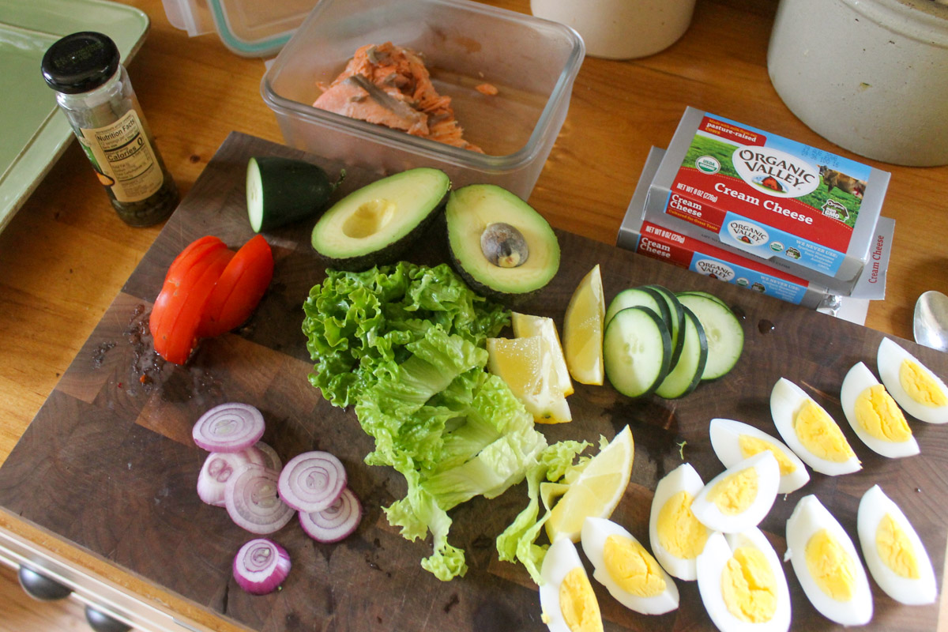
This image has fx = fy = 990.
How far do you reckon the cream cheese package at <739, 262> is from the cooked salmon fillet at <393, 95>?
Approximately 22 cm.
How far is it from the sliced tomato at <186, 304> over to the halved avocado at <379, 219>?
approx 11 cm
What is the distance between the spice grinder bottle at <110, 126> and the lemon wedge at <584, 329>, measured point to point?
27 cm or so.
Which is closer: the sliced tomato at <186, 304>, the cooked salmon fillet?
Should be the sliced tomato.
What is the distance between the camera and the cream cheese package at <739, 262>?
53 cm or so.
